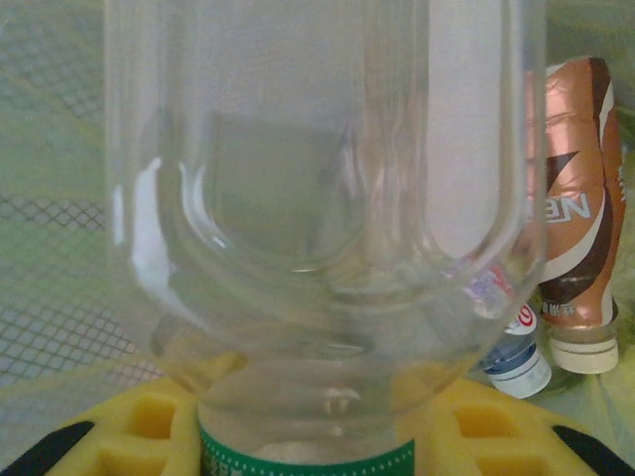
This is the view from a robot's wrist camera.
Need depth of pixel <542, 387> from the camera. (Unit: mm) approximately 219 mm
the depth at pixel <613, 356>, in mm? approximately 209 mm
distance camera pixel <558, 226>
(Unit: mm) approximately 197 mm
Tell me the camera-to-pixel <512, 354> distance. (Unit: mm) approximately 217 mm
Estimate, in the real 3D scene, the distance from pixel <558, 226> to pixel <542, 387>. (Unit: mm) approximately 94 mm
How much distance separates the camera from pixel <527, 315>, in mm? approximately 213 mm
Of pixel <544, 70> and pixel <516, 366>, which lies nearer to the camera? pixel <544, 70>
